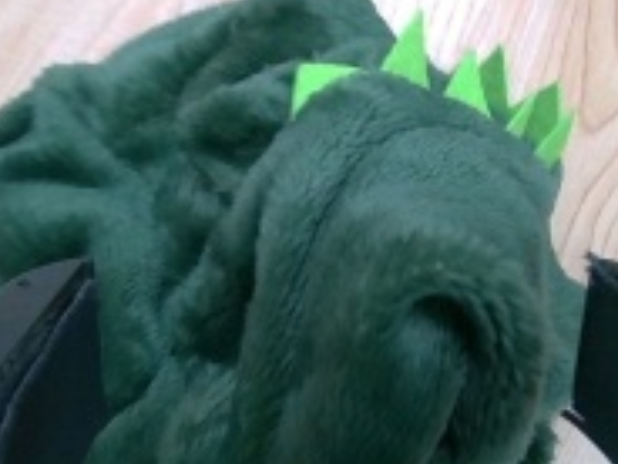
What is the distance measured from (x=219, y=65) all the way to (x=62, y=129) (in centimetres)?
4.0

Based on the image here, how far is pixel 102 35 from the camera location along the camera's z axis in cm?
21.6

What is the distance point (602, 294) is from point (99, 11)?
0.578ft

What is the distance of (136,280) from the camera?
14.2 centimetres

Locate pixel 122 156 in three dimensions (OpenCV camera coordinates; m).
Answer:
(-0.044, -0.018, 0.171)

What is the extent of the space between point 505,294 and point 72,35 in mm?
178

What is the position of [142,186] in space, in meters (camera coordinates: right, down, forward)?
(-0.039, -0.010, 0.166)

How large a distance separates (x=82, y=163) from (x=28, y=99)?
0.94 inches

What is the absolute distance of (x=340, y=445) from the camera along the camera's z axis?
0.079 meters

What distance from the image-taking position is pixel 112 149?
0.171 meters

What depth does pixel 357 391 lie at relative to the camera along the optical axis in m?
0.078

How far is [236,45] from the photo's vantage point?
17.3 centimetres

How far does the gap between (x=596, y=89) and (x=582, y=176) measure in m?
0.028

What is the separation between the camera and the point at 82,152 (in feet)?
0.548

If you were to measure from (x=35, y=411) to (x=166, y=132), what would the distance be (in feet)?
0.345

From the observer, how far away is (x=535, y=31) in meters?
0.225

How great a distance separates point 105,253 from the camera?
14.9cm

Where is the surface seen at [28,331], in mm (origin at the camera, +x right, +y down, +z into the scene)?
(-31, 11, 77)

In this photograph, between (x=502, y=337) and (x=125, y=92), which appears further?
(x=125, y=92)
